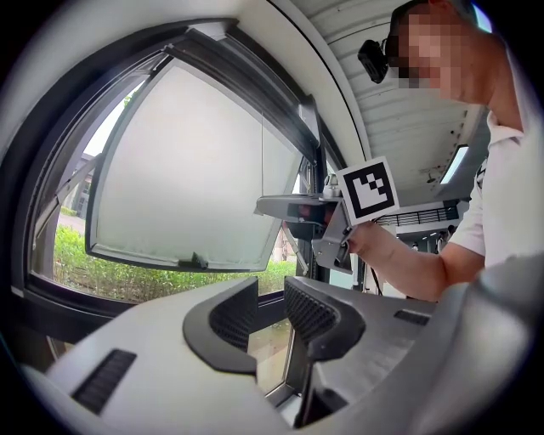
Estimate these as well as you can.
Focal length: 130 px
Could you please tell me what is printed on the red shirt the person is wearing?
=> The person's shirt is white, not red.
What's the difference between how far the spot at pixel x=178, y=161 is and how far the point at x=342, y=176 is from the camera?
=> By about 25.0 centimeters.
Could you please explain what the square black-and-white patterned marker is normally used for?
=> It is normally used to let a camera track the position and orientation of the thing it is attached to.
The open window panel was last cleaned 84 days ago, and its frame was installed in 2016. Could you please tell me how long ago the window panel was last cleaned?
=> 84 days ago
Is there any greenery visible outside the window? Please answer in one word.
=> Yes
